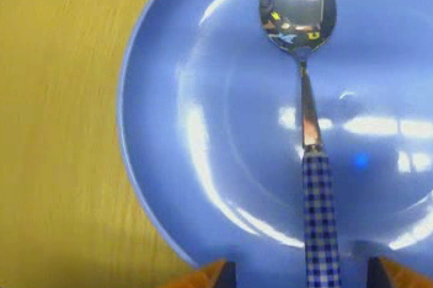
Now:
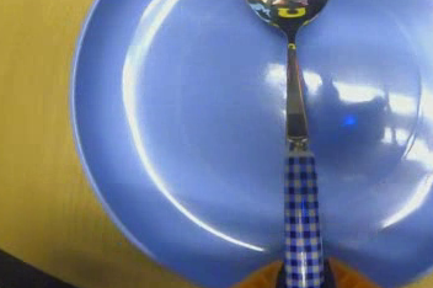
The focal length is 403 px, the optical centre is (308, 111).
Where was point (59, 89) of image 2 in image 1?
[91, 132]
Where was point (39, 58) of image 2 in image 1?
[66, 101]
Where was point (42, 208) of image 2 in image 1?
[80, 258]
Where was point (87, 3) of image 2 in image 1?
[114, 42]
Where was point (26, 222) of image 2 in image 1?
[63, 274]
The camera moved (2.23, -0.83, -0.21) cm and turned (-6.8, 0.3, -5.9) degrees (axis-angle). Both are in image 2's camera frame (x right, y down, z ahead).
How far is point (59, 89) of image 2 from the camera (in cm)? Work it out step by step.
Same point in image 1: (91, 132)
Lens distortion: too large to triangulate
Depth by eye: about 19.7 cm
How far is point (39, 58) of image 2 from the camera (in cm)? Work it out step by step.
Same point in image 1: (66, 101)
Lens distortion: too large to triangulate
Depth by eye: about 19.8 cm
